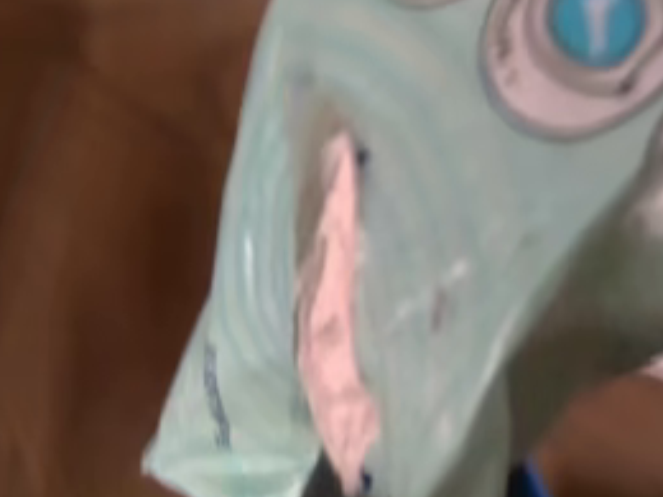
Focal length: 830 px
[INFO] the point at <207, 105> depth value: 444 millimetres
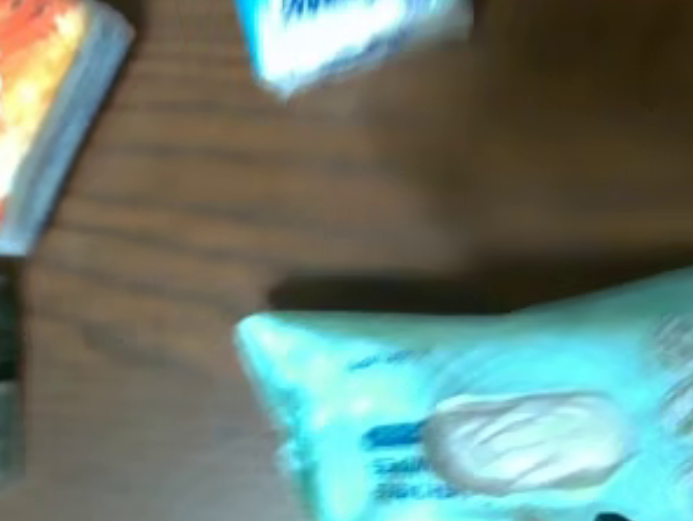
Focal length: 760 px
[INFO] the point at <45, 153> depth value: 202 millimetres
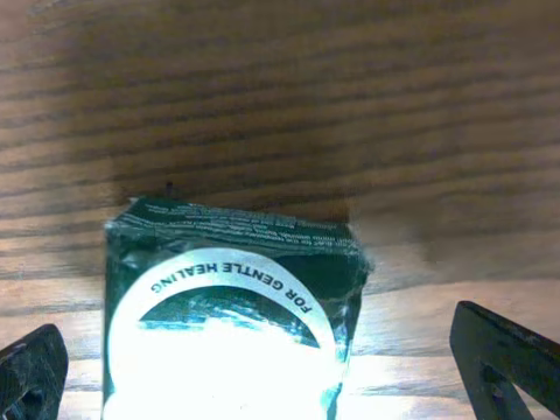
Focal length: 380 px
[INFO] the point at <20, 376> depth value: 72 millimetres
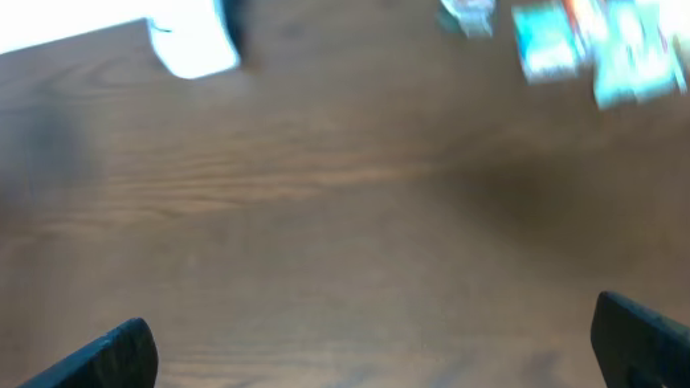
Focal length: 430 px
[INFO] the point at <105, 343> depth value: 80 millimetres
